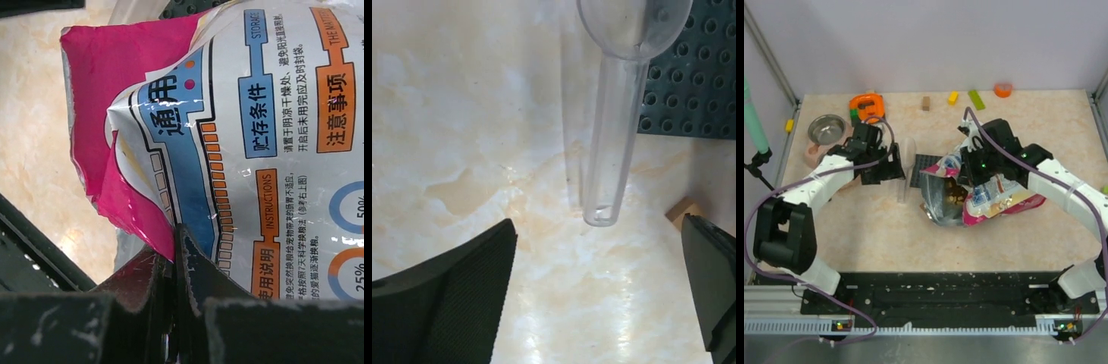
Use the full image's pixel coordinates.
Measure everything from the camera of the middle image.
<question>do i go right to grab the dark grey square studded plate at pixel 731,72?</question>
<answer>yes</answer>
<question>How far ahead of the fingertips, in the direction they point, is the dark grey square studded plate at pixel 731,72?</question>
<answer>0.121 metres</answer>
